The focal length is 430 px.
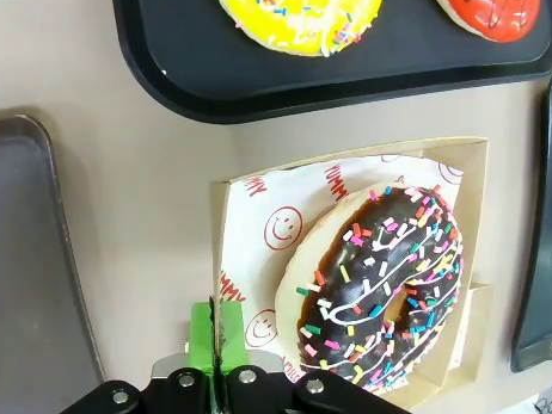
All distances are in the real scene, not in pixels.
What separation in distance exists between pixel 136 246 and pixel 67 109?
0.445ft

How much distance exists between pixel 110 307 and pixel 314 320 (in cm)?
29.3

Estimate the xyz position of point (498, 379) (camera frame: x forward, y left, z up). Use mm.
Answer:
(540, -328, -249)

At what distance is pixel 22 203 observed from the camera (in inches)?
13.07

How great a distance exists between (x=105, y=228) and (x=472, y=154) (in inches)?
11.86

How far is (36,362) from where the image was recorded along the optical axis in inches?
14.86

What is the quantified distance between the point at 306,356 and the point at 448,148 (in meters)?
0.109

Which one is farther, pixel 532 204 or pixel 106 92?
pixel 532 204

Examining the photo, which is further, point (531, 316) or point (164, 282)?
point (531, 316)

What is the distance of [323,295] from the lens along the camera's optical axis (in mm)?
148

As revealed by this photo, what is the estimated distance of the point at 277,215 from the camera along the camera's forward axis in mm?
150

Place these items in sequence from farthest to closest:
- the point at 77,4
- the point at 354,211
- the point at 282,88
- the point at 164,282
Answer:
the point at 164,282 > the point at 77,4 > the point at 282,88 > the point at 354,211

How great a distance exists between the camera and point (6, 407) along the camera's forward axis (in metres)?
0.388

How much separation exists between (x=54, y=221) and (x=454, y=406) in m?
0.554

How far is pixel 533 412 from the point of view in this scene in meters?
0.714

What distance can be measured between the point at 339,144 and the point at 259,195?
25.3 centimetres

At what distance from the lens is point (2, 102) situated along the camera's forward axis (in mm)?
310

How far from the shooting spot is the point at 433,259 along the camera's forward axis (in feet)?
0.538

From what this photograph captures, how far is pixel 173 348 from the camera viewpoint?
0.408 meters

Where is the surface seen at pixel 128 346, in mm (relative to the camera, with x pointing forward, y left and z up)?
(398, 144, -140)

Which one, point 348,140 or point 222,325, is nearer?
point 222,325

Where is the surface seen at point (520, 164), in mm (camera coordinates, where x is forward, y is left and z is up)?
(437, -278, 46)

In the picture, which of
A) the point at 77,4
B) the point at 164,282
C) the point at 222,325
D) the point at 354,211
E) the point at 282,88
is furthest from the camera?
the point at 164,282
